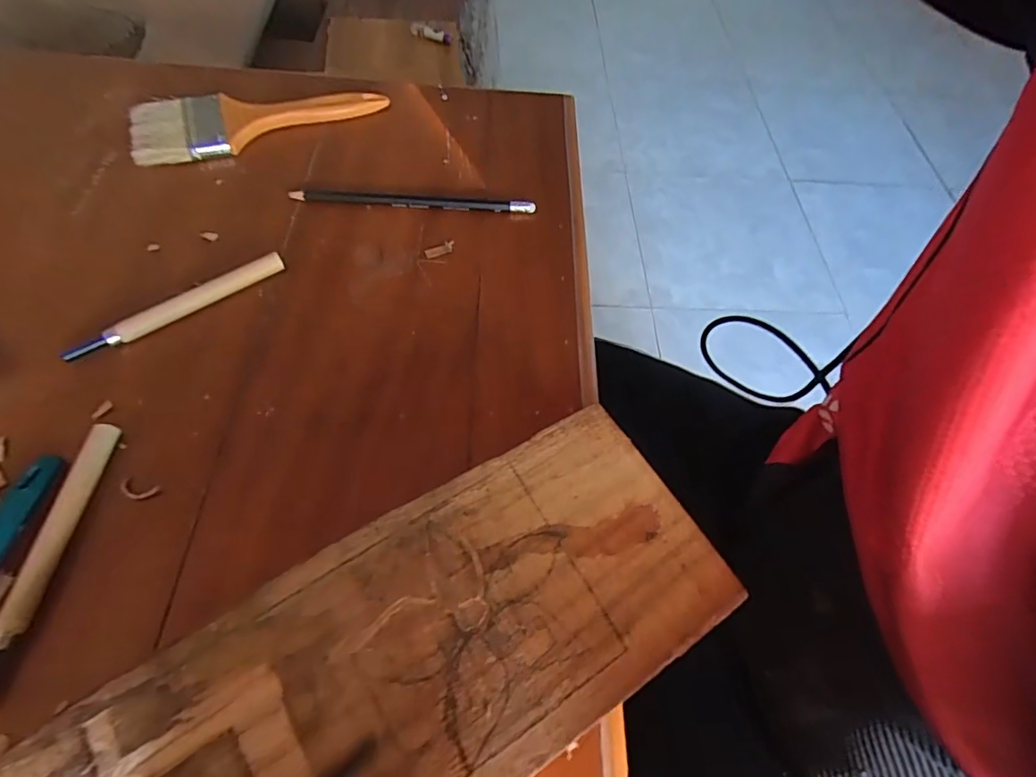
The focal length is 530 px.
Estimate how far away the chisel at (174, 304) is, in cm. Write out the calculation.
Edge pixels: (63, 360), (281, 258)
Real size across the line of sight ≈ 14.8 cm
Apparent size = √((281 − 63)² + (360 − 258)²) = 241 px
Distance = focal length × real size ÷ apparent size = 530 × 14.8 ÷ 241 = 32.5 cm
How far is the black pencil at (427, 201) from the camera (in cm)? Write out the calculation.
Edge pixels: (288, 195), (537, 208)
Real size across the line of sight ≈ 18.1 cm
Apparent size = √((537 − 288)² + (208 − 195)²) = 249 px
Distance = focal length × real size ÷ apparent size = 530 × 18.1 ÷ 249 = 38.5 cm
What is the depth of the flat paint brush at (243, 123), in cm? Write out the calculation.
Edge pixels: (130, 135), (390, 105)
Real size across the line of sight ≈ 20.8 cm
Apparent size = √((390 − 130)² + (135 − 105)²) = 262 px
Distance = focal length × real size ÷ apparent size = 530 × 20.8 ÷ 262 = 42.1 cm
